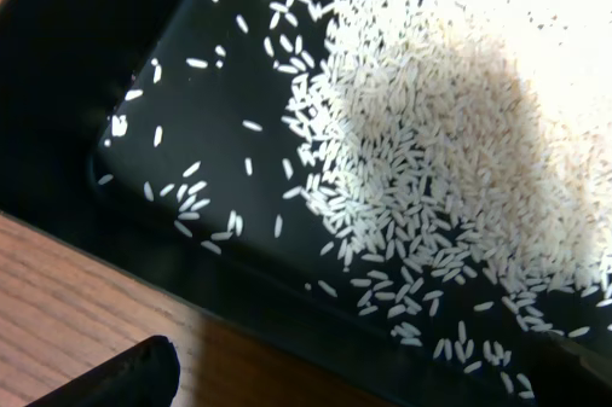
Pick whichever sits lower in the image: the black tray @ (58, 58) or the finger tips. the finger tips
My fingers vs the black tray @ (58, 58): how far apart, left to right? left by 8.3 cm
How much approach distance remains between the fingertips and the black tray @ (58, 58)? 4.9 cm
